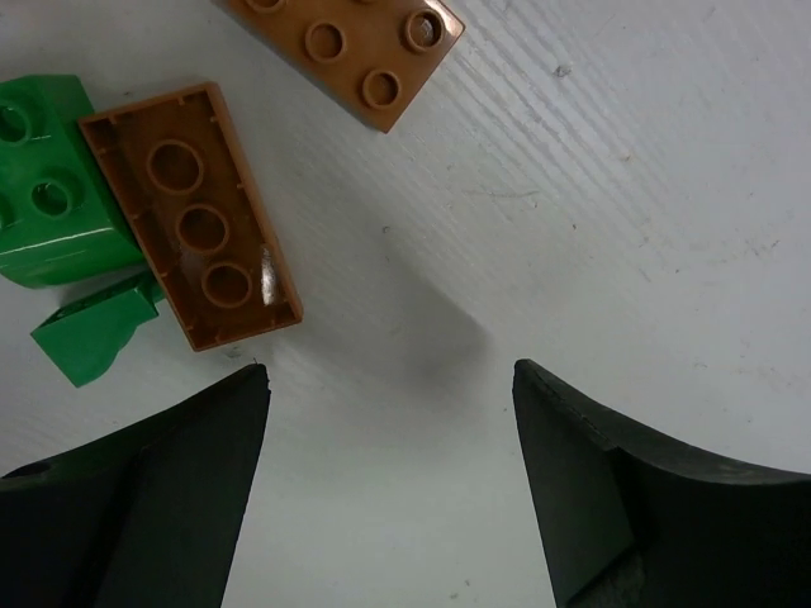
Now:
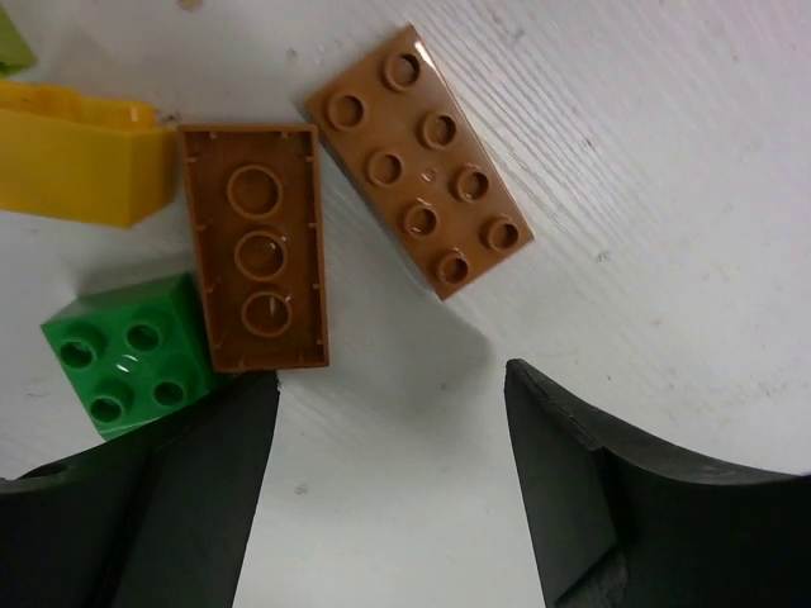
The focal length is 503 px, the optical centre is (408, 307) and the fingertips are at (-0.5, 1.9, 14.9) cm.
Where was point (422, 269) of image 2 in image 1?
[350, 97]
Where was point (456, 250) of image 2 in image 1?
[378, 66]
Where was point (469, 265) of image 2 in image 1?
[398, 81]
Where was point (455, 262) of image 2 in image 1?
[381, 79]
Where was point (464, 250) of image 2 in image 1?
[386, 63]
